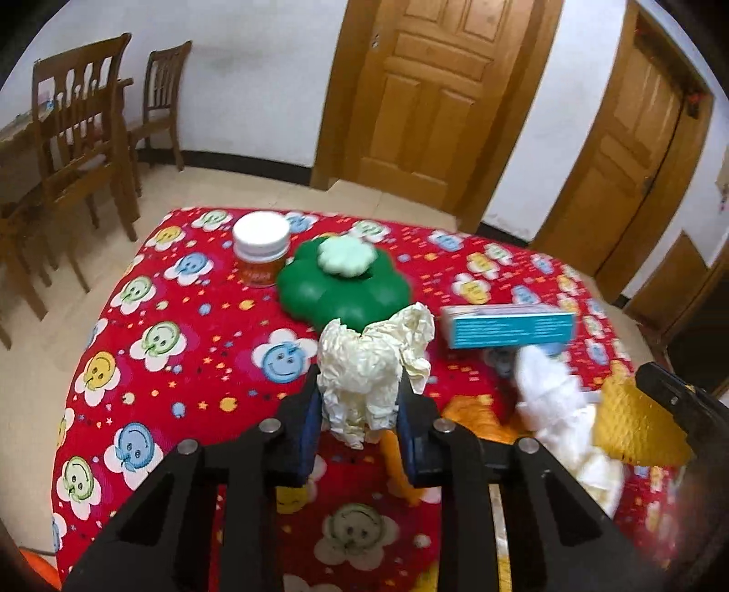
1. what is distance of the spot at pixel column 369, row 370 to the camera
about 9.9 centimetres
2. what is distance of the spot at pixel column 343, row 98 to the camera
about 119.1 centimetres
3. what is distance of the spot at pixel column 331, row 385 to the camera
about 10.3 centimetres
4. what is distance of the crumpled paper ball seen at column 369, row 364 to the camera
about 10.0 centimetres
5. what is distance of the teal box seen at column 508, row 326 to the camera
about 15.1 centimetres
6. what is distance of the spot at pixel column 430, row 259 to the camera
about 26.0 centimetres
